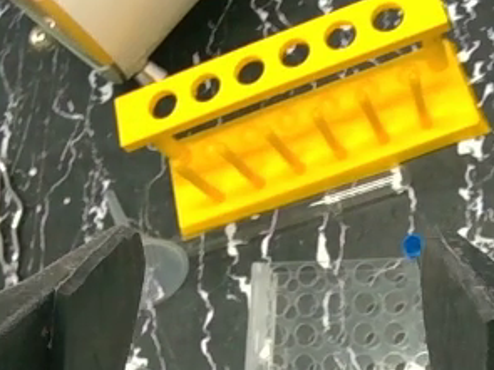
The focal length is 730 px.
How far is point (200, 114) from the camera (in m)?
0.475
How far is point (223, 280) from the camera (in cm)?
52.4
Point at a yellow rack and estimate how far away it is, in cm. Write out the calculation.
Pixel: (414, 119)
Edge pixels: (170, 161), (454, 55)
Span in the image = √((454 − 170)² + (161 − 55)²) = 303 px
True span ≈ 21.5 cm
Depth = focal length × true span ÷ span in the image = 730 × 21.5 ÷ 303 = 51.8 cm
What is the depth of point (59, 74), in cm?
65.1
